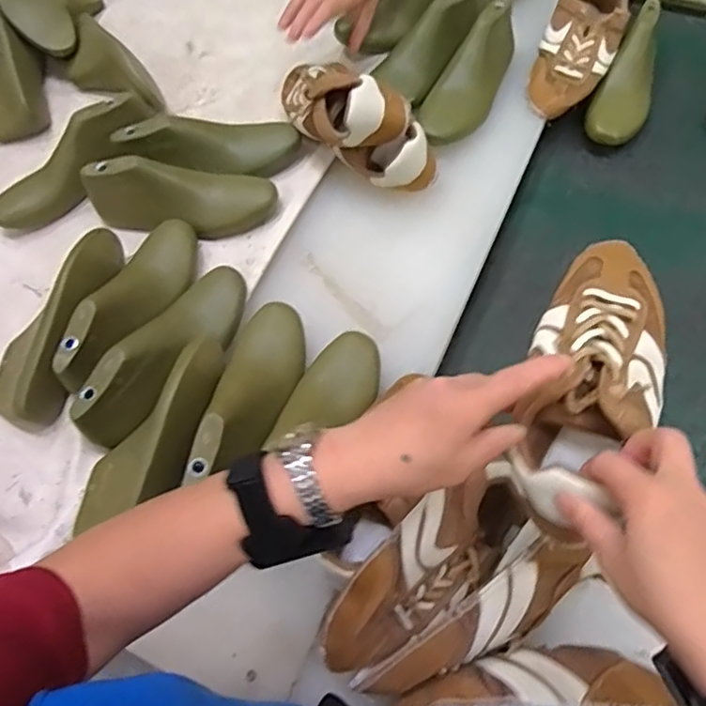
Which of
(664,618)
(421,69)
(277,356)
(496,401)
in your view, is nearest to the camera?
(664,618)

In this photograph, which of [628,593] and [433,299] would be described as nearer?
[628,593]

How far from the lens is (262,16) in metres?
0.916

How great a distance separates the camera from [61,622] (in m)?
0.313

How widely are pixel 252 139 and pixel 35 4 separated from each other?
0.407 metres

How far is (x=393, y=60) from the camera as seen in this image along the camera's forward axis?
81.0 cm

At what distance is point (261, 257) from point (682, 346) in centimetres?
49.2

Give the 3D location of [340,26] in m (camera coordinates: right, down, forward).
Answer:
(-0.018, -0.460, 0.847)

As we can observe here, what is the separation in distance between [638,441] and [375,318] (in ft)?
1.163

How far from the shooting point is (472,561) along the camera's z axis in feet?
1.671

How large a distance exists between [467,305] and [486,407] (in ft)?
1.252

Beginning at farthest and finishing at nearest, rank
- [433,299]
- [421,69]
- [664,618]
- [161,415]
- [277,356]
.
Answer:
[421,69] > [433,299] > [277,356] > [161,415] > [664,618]

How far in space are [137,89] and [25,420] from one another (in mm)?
437

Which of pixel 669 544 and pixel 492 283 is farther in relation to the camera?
pixel 492 283

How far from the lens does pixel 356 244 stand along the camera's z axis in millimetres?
712

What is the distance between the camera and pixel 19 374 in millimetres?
633

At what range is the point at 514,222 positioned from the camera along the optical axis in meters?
0.768

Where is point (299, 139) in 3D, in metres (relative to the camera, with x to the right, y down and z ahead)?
(-0.069, -0.271, 0.763)

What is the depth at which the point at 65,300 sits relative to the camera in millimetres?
640

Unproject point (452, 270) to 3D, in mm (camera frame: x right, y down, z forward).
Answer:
(114, -95, 692)

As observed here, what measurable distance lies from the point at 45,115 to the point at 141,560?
0.735 m

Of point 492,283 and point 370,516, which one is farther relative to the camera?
point 492,283

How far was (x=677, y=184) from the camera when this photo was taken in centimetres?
77.3
